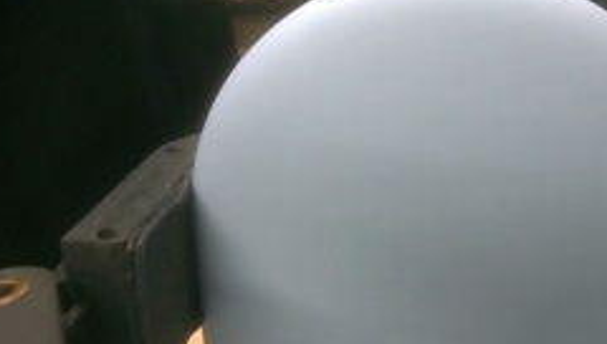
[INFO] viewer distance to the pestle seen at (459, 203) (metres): 0.07
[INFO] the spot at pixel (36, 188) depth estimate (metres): 1.30
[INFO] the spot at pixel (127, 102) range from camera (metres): 1.38
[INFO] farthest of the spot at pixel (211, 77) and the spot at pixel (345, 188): spot at pixel (211, 77)
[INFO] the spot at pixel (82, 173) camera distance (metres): 1.35
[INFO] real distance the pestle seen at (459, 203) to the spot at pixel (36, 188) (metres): 1.37
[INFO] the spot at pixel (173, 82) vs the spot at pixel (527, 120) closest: spot at pixel (527, 120)
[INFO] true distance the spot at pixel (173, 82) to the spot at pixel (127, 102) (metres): 0.12
